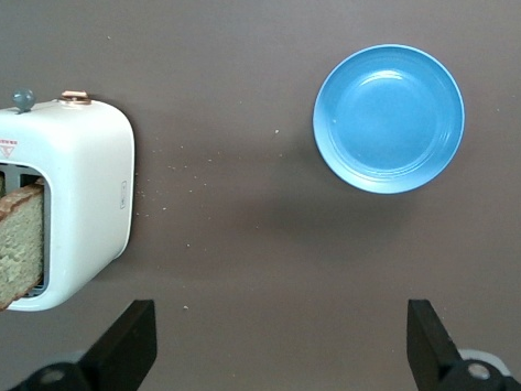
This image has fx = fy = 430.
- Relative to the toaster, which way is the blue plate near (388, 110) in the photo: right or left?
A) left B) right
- B)
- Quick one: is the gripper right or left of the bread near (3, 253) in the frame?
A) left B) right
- B)
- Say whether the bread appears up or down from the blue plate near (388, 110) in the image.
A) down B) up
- A)
